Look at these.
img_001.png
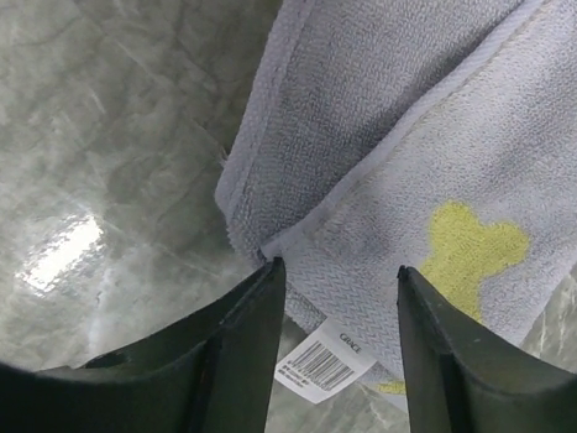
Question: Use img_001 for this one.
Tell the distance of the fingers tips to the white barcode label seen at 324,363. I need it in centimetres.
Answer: 5 cm

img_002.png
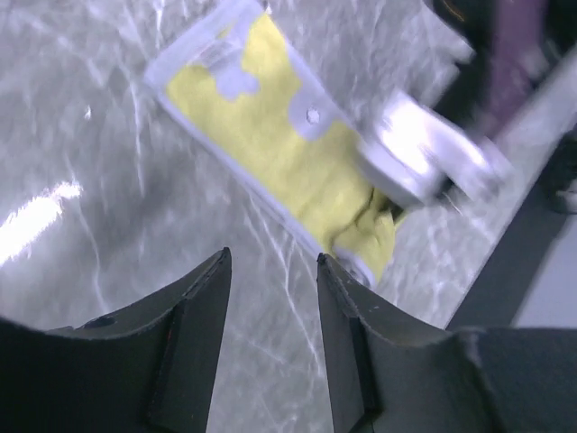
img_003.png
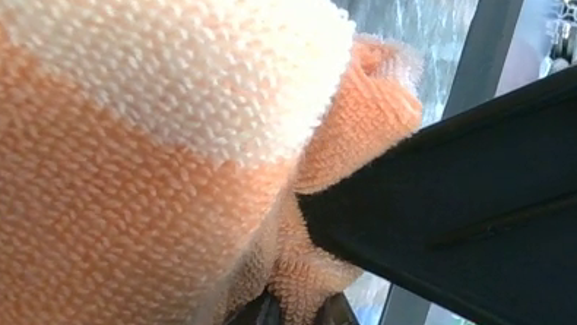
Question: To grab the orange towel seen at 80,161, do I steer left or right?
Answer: Left

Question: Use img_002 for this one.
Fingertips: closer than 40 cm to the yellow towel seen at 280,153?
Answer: Yes

